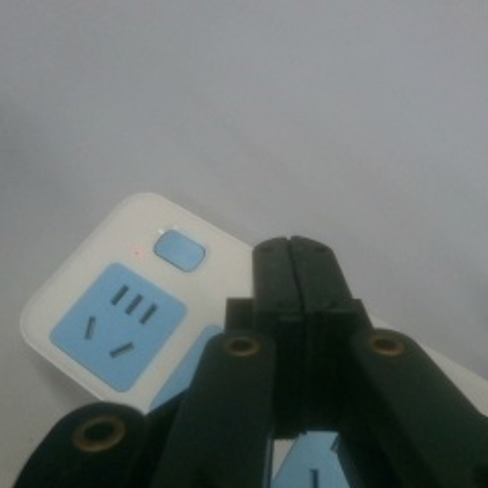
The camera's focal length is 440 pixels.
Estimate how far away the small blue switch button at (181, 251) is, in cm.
16.9
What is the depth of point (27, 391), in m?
0.164
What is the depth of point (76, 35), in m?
0.256
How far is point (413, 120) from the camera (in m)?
0.226
